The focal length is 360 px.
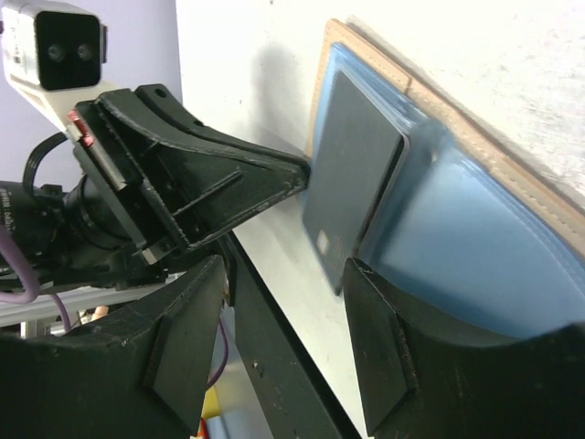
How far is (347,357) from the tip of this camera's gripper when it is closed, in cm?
8.2

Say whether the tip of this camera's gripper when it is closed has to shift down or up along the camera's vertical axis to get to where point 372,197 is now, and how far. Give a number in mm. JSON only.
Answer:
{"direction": "up", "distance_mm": 27}

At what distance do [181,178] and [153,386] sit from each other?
0.154 metres

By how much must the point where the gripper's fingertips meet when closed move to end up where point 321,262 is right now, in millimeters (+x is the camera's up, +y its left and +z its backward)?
(-4, -19, -36)

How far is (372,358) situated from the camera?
0.327 ft

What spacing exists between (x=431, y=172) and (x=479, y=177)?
17 millimetres

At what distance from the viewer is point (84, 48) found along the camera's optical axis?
0.210 metres

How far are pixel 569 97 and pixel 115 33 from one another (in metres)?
0.674

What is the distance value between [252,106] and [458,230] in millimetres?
214

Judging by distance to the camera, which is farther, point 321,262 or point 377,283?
point 321,262

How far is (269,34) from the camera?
0.237 meters

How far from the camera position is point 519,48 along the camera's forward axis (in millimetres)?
90

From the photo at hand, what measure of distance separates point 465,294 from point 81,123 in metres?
0.201

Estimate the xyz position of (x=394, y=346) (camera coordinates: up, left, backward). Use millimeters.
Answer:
(-28, -23, -80)

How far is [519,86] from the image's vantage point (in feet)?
0.302

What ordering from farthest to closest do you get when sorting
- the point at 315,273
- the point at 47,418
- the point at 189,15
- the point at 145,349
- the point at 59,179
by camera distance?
the point at 59,179 > the point at 189,15 > the point at 315,273 > the point at 145,349 > the point at 47,418

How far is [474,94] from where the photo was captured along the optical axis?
10.4 centimetres

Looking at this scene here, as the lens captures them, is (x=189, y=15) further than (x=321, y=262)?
Yes

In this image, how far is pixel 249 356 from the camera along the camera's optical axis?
39.8 cm

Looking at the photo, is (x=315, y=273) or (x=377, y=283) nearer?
(x=377, y=283)

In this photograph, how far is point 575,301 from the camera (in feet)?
0.269

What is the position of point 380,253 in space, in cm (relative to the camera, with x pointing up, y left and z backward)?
(-1.5, -3.7, -14.8)

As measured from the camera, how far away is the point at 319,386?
0.800ft

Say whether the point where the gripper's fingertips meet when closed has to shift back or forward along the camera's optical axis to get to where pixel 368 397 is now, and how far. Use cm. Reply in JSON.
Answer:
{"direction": "back", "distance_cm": 4.6}

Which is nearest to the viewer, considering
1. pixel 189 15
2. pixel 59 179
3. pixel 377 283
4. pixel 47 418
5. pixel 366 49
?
pixel 47 418

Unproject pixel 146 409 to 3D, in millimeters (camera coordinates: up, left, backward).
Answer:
(-37, 28, -69)

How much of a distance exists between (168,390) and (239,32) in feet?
0.936
